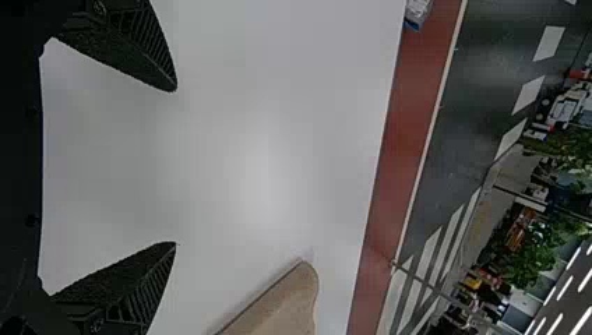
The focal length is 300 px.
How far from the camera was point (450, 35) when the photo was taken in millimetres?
2417

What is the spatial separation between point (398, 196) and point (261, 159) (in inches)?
108.16

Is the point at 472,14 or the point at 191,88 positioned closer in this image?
the point at 191,88

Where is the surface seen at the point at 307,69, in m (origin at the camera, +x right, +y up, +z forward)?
(0.012, 0.102, 0.317)

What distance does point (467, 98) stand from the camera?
10.656 ft

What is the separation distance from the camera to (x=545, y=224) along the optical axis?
844.6 centimetres

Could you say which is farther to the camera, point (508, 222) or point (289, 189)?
point (508, 222)

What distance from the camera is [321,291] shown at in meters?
0.539

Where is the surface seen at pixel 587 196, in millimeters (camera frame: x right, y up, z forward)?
(7455, -766, 7682)

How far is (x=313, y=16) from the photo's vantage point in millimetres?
297

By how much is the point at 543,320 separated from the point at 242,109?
10897 mm

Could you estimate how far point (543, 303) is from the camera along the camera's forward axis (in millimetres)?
8123

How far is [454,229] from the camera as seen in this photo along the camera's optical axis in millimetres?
5218

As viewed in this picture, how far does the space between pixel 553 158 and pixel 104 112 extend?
9.252m

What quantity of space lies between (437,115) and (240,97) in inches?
115.08

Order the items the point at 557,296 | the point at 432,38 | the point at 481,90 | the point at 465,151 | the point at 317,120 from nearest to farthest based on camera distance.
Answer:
the point at 317,120, the point at 432,38, the point at 481,90, the point at 465,151, the point at 557,296

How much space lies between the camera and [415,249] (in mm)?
3936
